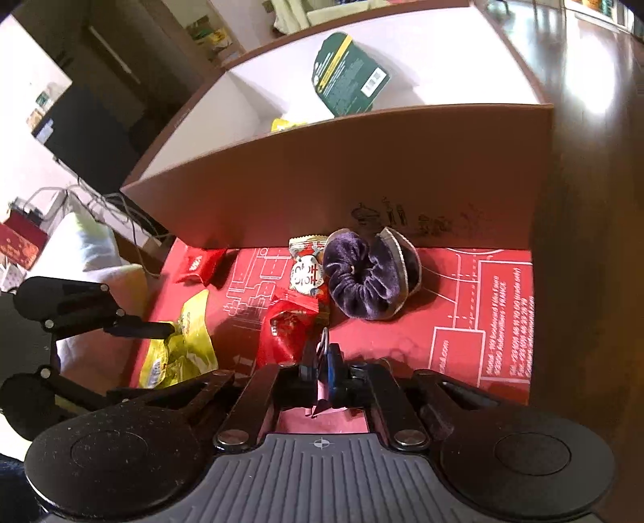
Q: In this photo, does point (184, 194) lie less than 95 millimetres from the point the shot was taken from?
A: no
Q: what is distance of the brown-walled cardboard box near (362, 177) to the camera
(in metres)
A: 0.166 metres
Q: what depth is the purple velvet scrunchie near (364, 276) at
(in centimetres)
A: 19.9 centimetres
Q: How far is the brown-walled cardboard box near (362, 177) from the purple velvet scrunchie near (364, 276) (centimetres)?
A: 6.6 centimetres
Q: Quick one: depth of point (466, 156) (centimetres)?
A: 12.9 centimetres
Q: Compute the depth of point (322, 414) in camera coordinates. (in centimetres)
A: 19.0 centimetres
